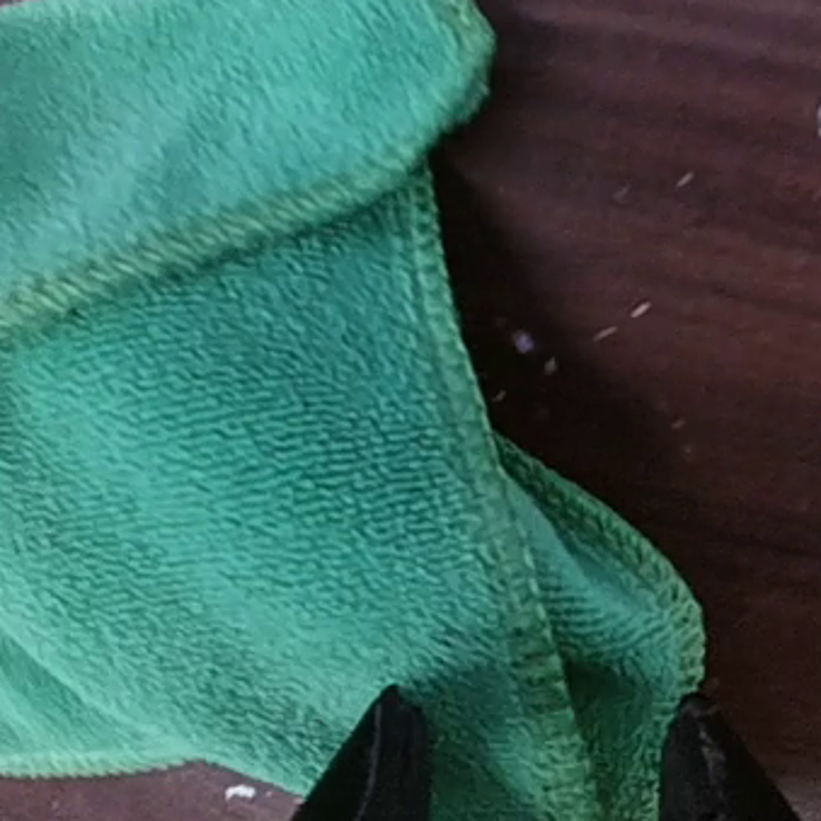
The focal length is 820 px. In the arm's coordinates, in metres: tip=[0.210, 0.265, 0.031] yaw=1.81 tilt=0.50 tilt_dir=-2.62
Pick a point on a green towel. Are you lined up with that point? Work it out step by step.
Green towel: at (175, 444)
Spot straight below the gripper: (541, 733)
Error right in the image ≈ -0.046 m
Error up in the image ≈ 0.036 m
Image right, in the arm's axes = (cos(yaw), sin(yaw)) = (cos(1.81), sin(1.81)) = (-0.237, 0.972)
Image up, in the arm's axes = (-sin(yaw), cos(yaw)) = (-0.972, -0.237)
Move = error right × image right + error up × image up = -0.046 × (-0.237, 0.972) + 0.036 × (-0.972, -0.237) = (-0.024, -0.053) m
Goal = tip + move = (0.210, 0.265) + (-0.024, -0.053) = (0.186, 0.212) m
Length of the move = √((-0.024)² + (-0.053)²) = 0.058 m
Lined up (within 0.02 m)? 0.058 ≥ 0.02, so no
